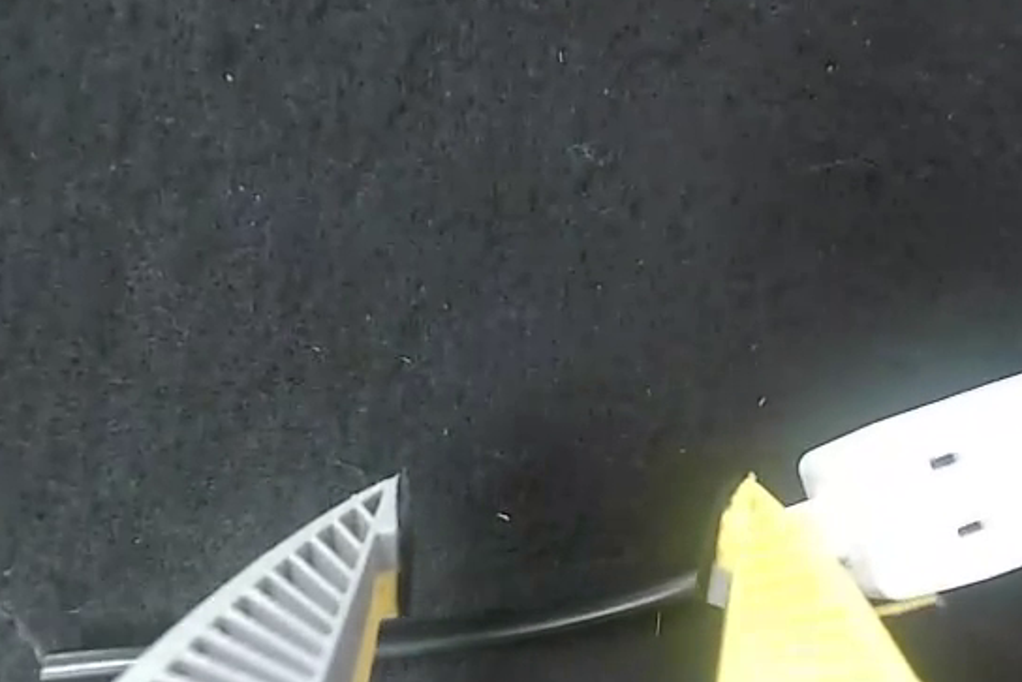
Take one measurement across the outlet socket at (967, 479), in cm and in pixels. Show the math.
True span ~ 2.9 cm
Edges: (941, 401), (999, 574)
Span in the image = sqrt((999 - 941)**2 + (574 - 401)**2) = 182 px
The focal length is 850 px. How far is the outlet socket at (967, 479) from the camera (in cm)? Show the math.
Distance = focal length * true span / span in the image = 850 * 2.9 / 182 = 13.5 cm
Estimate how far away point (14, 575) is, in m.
0.146
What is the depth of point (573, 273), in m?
0.157
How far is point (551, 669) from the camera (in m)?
0.149
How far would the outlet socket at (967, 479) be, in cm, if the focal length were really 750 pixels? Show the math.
Distance = focal length * true span / span in the image = 750 * 2.9 / 182 = 12.0 cm
